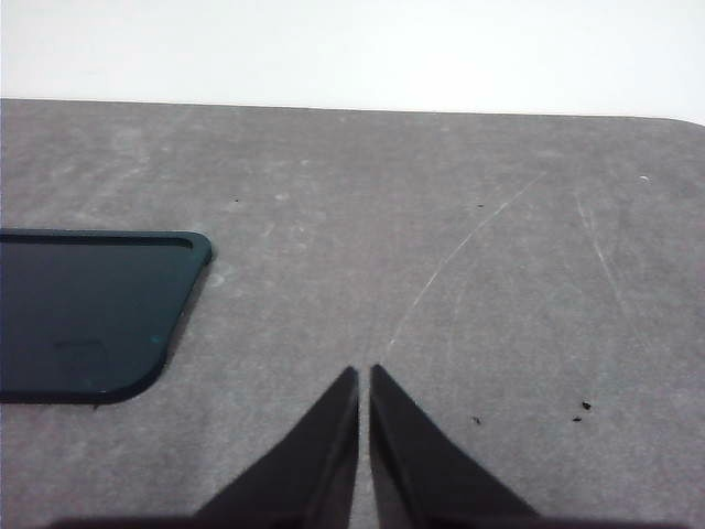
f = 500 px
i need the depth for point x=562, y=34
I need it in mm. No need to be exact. 635 mm
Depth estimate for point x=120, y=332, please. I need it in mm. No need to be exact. 296 mm
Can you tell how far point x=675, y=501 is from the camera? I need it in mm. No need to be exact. 223 mm
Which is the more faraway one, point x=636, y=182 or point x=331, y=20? point x=331, y=20
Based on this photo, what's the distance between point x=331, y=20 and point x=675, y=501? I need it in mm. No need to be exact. 600 mm
